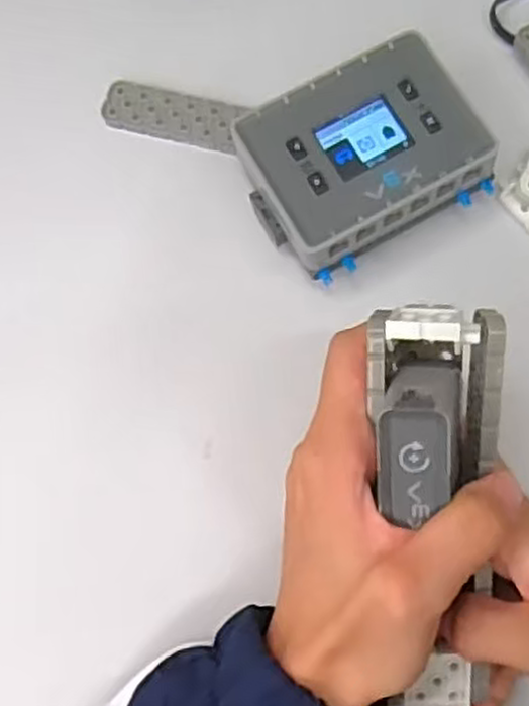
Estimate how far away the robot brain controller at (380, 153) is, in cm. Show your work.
Edges: (254, 210), (463, 95)
True size ≈ 11.2 cm
Size in the image = √((463 - 254)² + (210 - 95)²) = 239 px
Focal length ≈ 770 px
Distance from the camera = focal length · true size / size in the image = 770 · 11.2 / 239 = 36.1 cm
